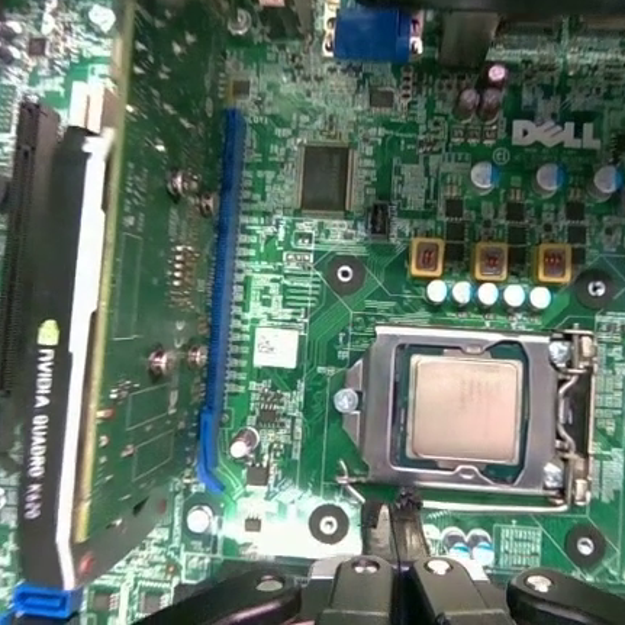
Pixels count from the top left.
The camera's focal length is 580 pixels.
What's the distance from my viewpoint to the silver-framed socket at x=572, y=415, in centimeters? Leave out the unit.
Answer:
16.7
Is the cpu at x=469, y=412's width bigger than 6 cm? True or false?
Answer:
False.
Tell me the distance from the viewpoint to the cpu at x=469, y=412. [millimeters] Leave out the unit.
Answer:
166
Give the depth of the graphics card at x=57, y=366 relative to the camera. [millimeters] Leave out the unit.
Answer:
106
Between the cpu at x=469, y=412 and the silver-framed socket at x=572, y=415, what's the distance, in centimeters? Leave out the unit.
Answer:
3.0
